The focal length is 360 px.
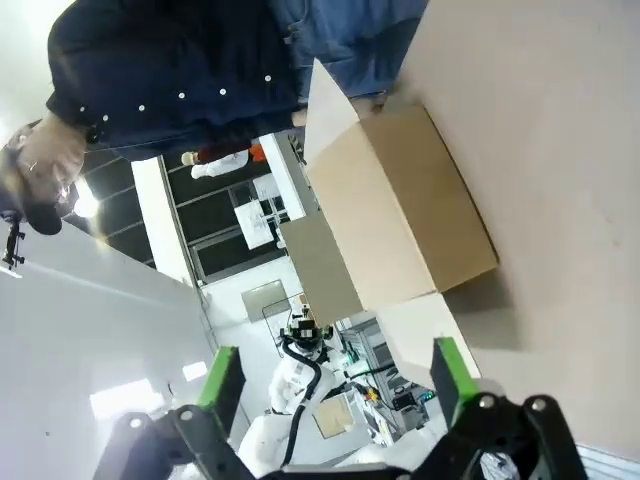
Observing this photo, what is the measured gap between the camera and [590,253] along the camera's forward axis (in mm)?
282

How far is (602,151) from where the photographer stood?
0.761ft

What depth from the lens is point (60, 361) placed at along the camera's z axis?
1.796 m

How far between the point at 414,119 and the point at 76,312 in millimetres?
2661

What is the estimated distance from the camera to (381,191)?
0.452 m

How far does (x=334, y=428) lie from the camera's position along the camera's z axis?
297.4cm

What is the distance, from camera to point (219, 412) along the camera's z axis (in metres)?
0.106

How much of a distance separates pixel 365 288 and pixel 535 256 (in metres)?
0.250

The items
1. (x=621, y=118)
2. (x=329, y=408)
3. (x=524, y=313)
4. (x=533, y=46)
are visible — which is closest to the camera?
(x=621, y=118)

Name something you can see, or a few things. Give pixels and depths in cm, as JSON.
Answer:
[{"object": "box", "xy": [399, 210], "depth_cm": 43.5}]

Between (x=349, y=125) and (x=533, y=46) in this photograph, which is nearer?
(x=533, y=46)

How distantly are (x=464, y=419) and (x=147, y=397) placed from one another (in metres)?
3.372

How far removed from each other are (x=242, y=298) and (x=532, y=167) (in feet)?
19.799

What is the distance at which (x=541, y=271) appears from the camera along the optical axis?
0.363 meters

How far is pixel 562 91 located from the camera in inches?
9.78

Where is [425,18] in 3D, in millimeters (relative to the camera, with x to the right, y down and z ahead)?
(134, -293, 385)

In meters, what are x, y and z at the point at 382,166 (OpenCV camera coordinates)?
(0.077, -0.101, 0.440)

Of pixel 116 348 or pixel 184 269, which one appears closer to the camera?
pixel 116 348
